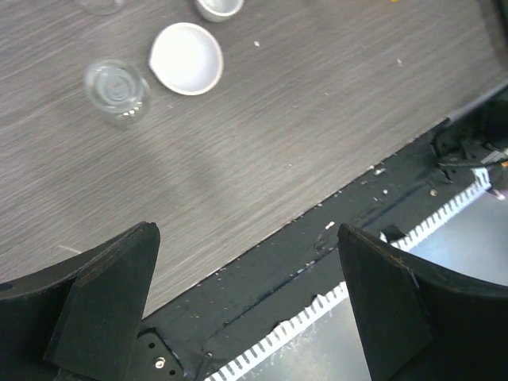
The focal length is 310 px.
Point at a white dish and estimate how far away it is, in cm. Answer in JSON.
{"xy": [186, 61], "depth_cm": 29.7}
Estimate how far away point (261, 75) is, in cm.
33.5
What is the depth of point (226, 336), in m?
0.353
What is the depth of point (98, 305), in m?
0.092
